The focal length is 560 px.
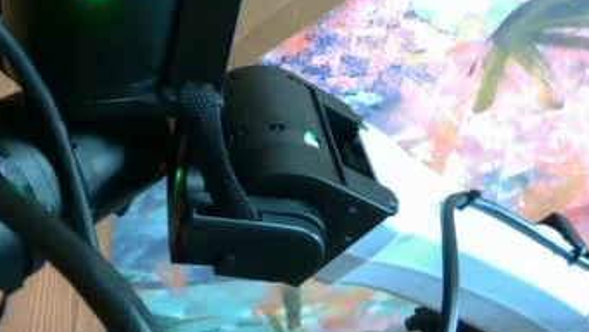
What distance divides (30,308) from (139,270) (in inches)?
23.52

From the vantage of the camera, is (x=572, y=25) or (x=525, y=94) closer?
(x=572, y=25)

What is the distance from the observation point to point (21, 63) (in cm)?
15.3

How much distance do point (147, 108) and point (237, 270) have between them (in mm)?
72

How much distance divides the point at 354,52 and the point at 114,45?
0.760m

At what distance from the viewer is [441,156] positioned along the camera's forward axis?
108.2 cm

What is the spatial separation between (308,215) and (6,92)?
0.643 m

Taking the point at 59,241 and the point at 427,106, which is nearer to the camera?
the point at 59,241

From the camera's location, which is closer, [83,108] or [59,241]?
[59,241]

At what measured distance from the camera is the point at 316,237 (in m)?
0.207

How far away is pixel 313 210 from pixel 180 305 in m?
1.120

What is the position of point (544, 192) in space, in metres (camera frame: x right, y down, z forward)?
(0.494, 0.055, 1.209)

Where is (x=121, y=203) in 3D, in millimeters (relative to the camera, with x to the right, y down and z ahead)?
(-64, 14, 202)

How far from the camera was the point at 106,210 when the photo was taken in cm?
19.3

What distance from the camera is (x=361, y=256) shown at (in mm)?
252

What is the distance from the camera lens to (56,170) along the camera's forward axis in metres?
0.168

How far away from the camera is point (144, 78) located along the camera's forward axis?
0.566 ft

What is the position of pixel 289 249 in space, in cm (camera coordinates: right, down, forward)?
(-0.3, 3.1, 20.7)

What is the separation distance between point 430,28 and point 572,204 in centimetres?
59.0

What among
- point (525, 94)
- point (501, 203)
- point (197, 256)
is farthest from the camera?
point (501, 203)

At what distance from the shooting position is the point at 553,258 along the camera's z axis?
33.5 centimetres

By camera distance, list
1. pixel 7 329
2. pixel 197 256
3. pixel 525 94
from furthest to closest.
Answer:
1. pixel 525 94
2. pixel 7 329
3. pixel 197 256

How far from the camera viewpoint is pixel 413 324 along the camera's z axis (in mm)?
400
